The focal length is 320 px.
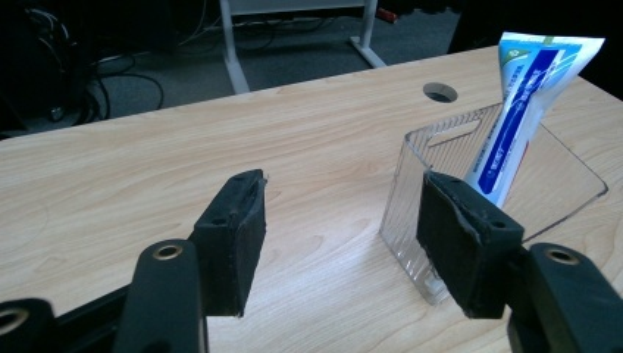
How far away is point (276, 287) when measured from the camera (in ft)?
0.849

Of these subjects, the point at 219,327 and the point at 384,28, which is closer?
the point at 219,327

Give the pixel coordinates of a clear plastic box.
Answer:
(404, 212)

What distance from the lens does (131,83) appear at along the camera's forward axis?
142.4 centimetres

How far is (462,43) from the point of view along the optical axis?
1.287m

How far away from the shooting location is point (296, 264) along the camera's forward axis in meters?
0.273

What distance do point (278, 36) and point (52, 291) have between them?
178.4 centimetres

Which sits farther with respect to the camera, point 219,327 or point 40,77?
point 40,77

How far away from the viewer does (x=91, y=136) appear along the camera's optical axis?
0.356 m

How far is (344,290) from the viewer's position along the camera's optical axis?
0.854ft

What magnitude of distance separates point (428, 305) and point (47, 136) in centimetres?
42.7

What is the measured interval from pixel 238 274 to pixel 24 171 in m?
0.367

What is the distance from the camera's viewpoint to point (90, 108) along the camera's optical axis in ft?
4.223

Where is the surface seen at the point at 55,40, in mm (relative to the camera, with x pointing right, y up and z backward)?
(-1021, 542, -1262)

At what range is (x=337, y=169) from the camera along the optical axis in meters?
0.346

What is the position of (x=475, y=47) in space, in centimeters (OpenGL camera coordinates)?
(63.4, 49.2, -121.2)

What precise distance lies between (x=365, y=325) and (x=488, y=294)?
0.631 feet

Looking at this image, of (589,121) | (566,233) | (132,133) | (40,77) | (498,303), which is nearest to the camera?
(498,303)
